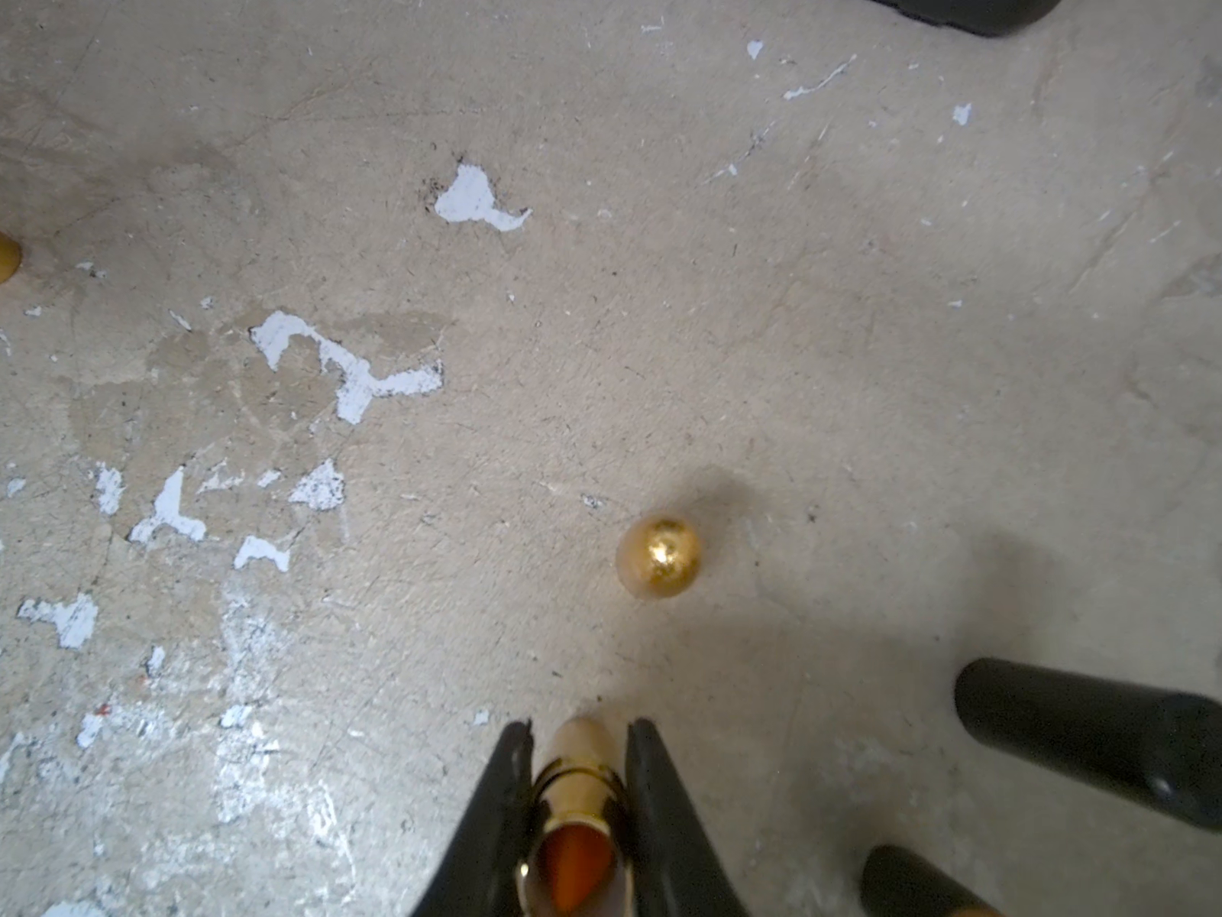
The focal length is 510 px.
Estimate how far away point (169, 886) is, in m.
0.127
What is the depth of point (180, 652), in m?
0.140
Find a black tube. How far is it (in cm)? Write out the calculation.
Location: (1160, 746)
Edge pixels: (1093, 784), (1132, 684)
Size in pixels = √((1132 − 1093)² + (784 − 684)²) = 107 px
Physical size ≈ 2.0 cm
Distance from the camera = focal length × physical size ÷ size in pixels = 510 × 2.0 ÷ 107 = 9.5 cm
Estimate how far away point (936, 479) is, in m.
0.143
